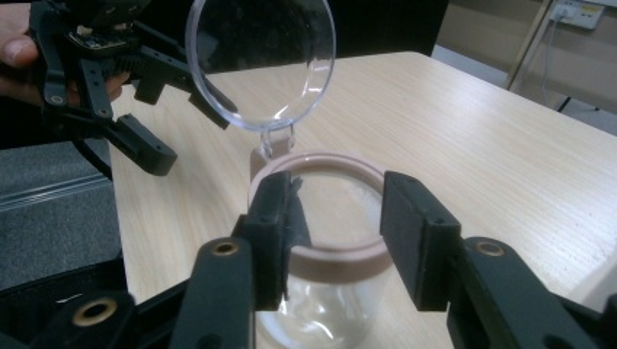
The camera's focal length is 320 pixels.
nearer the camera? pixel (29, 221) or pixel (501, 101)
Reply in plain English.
Pixel (501, 101) is the nearer one.
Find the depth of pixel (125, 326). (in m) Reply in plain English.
Maybe 0.050 metres.
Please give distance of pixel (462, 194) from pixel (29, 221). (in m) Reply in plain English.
Straight line: 1.272 metres.
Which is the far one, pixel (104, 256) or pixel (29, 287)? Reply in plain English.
The more distant is pixel (104, 256).
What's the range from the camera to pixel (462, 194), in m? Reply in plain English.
Its depth is about 0.308 metres.
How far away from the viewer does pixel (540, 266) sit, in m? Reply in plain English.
Its depth is about 0.243 metres.
